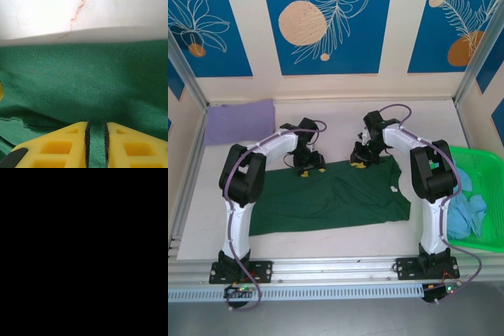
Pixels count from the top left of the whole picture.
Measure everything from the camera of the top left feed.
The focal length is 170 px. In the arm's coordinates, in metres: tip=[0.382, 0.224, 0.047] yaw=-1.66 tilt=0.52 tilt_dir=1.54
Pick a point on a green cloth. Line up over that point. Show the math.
Green cloth: at (130, 82)
Where the gripper would land: (114, 106)
Error right in the image: about 0.009 m
Error up in the image: about 0.022 m
Image right, in the arm's axes = (cos(yaw), sin(yaw)) = (cos(-1.66), sin(-1.66)) = (-0.089, -0.996)
Image up, in the arm's axes = (-sin(yaw), cos(yaw)) = (0.996, -0.089)
Move = error right * image right + error up * image up = 0.009 * (-0.089, -0.996) + 0.022 * (0.996, -0.089) = (0.021, -0.011) m
Goal = tip + move = (0.382, 0.224) + (0.021, -0.011) = (0.403, 0.213) m
Distance to move = sqrt(0.021^2 + (-0.011)^2) = 0.024 m
Lined up already (within 0.02 m)? 0.024 >= 0.02, so no
